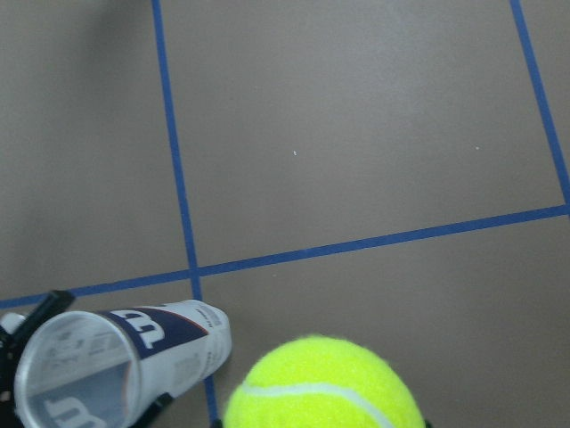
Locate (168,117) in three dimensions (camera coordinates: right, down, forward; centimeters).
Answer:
(-13.5, -11.1, 47.8)

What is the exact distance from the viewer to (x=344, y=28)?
0.465 m

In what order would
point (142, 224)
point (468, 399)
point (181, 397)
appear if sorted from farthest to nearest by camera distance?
point (142, 224) > point (181, 397) > point (468, 399)

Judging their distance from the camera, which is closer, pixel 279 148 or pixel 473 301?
pixel 473 301

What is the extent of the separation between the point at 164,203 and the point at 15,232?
0.608ft

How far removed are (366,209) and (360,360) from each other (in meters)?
0.307

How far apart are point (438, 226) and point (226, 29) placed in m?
0.328

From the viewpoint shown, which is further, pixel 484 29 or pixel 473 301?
pixel 484 29

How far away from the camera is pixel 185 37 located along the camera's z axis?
1.603 feet

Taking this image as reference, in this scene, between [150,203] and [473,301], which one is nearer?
[473,301]

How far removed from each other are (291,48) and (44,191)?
335 mm

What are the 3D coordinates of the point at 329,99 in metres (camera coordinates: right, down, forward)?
(0.050, -0.125, 0.456)

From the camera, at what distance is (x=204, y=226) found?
455 mm

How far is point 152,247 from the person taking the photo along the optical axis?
459mm

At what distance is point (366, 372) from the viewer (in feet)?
0.439

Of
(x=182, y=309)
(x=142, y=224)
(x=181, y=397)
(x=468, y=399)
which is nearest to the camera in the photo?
(x=182, y=309)

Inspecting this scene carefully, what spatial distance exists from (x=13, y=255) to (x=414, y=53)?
0.513m

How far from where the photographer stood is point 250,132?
463mm

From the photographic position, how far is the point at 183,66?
0.484m

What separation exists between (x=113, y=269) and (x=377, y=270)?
0.290 m

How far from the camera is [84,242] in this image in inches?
18.53

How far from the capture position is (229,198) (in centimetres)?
45.6

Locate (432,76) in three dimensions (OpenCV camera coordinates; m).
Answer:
(0.159, -0.148, 0.445)
